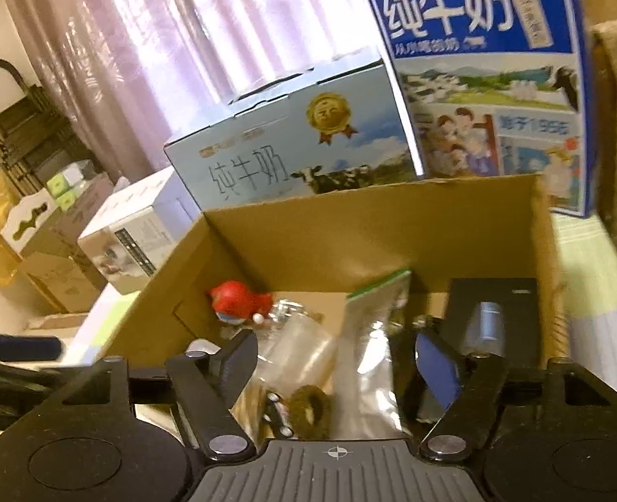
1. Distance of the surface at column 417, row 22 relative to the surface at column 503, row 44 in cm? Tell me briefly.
That's roughly 9.4 cm.
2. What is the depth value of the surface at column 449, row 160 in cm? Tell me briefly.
The depth is 41.9 cm.
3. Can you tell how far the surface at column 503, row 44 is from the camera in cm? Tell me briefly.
27.0 cm from the camera.
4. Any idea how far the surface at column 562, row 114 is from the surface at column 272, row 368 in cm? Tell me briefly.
Approximately 36.1 cm.
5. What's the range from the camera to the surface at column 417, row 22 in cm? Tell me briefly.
Approximately 31.9 cm.
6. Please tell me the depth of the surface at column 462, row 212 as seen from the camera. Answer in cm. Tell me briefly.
The depth is 27.1 cm.
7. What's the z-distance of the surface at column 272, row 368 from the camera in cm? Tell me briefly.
Depth: 32.4 cm.
